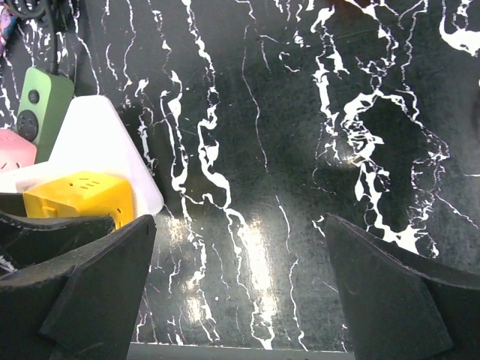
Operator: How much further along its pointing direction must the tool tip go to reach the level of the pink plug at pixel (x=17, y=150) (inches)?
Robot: approx. 6.0 in
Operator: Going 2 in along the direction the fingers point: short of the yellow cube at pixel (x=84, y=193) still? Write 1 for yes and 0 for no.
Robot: 1
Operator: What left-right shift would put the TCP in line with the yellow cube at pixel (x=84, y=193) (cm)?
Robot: 12.5 cm to the left
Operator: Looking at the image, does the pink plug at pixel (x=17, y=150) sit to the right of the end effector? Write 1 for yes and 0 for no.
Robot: 0
